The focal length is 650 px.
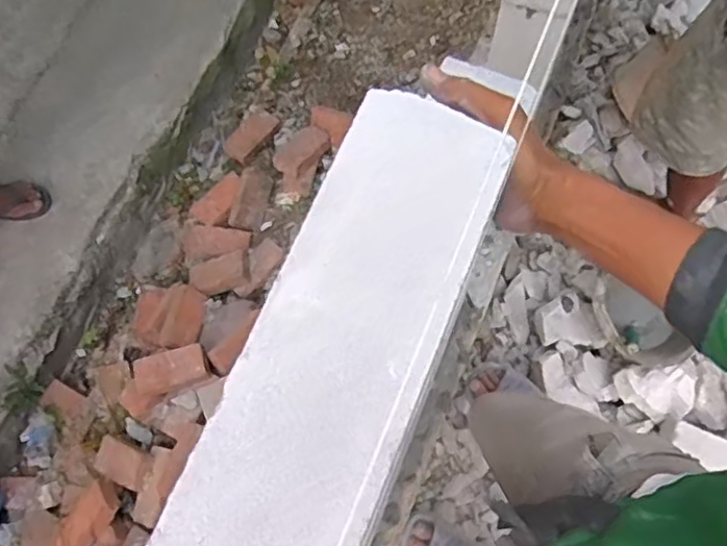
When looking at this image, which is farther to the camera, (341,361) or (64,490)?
(64,490)

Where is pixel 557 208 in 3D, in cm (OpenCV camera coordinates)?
(13.6, -4.5, 45.8)

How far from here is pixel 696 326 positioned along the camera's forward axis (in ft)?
1.377

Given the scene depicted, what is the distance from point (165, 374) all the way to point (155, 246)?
567mm

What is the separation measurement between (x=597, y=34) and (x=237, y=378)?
1.602 metres

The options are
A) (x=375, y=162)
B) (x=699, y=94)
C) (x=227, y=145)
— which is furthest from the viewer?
(x=227, y=145)

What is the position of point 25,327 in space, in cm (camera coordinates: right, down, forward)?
(-84.7, 13.7, 163.5)

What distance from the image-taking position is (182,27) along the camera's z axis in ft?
6.512

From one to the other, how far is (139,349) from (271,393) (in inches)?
54.79

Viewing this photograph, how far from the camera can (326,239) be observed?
378 mm

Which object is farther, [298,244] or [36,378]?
[36,378]

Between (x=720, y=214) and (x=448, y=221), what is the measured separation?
1.463 meters

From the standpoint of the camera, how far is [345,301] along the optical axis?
36.7 centimetres

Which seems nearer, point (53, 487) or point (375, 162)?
point (375, 162)

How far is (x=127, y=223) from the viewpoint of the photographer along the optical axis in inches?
72.21

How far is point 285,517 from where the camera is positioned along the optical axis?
33.1cm

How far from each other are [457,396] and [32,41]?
163.3 centimetres

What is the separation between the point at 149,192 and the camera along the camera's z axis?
187.0 centimetres

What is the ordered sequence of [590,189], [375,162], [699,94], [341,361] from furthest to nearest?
[699,94]
[590,189]
[375,162]
[341,361]

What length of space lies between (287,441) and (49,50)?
198.3 centimetres

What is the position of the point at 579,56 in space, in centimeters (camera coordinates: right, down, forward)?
(54.0, -54.0, 163.2)

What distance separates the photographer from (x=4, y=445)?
1655mm

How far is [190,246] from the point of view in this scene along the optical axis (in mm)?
1699
